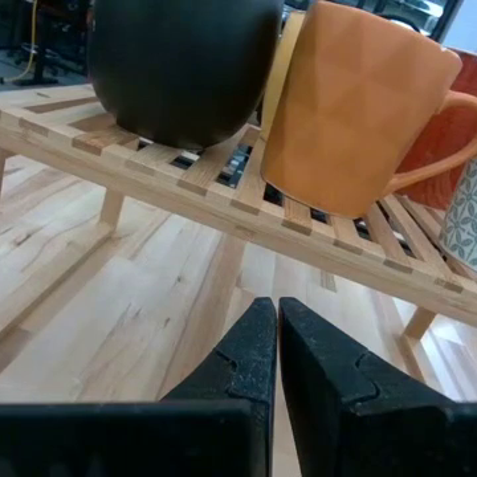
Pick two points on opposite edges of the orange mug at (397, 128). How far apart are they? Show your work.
Real span ~ 11.2 cm
Edges: (284, 91), (474, 154)
Apparent span = sqrt((474 - 284)**2 + (154 - 91)**2) = 200 px
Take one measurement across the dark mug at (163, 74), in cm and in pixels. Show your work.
Real span ~ 9.8 cm
Edges: (90, 74), (266, 74)
Apparent span = 266 - 90 = 176 px
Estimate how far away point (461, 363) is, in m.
0.512
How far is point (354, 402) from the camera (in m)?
0.058
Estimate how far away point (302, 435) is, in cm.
8.1
